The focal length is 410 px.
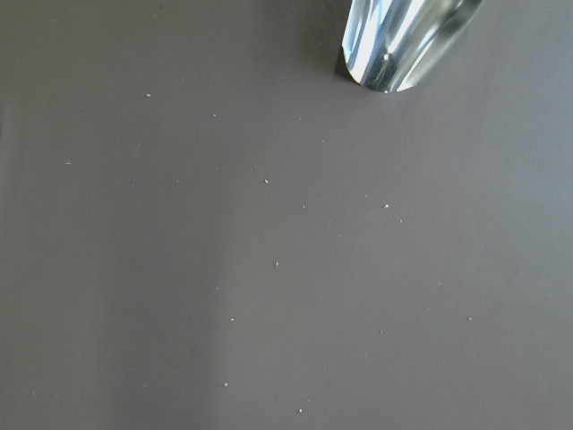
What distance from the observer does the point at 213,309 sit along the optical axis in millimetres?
347

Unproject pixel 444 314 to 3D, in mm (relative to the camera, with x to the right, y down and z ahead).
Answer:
(134, 87, 355)

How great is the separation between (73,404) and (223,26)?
338mm

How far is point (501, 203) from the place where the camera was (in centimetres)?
35.1

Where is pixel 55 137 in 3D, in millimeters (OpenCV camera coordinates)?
(-188, -62, 336)

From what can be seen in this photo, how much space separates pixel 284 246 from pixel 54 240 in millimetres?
189

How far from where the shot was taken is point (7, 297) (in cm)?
34.1

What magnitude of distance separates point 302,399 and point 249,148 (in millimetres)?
218

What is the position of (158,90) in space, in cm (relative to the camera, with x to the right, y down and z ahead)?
(-10.5, -10.1, 33.7)

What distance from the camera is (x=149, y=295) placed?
34.5 cm

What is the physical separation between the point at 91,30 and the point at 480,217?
356 mm

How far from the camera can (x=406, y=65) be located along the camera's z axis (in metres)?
0.327

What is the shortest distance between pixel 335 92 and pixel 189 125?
0.404ft

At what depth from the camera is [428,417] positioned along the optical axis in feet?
1.177

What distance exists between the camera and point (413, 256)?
0.351 meters

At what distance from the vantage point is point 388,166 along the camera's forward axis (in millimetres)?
347

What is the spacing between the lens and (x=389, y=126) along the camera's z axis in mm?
345

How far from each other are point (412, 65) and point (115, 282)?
0.298 metres
